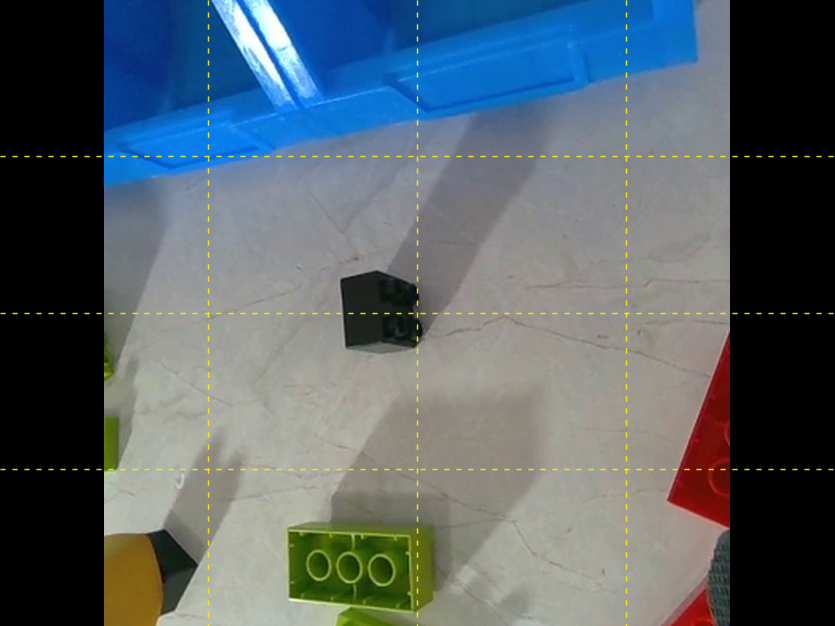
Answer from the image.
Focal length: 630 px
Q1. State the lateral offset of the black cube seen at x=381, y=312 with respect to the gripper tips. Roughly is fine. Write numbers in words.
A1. two centimetres to the left

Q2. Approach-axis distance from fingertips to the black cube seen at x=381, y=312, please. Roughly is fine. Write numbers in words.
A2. seventeen centimetres

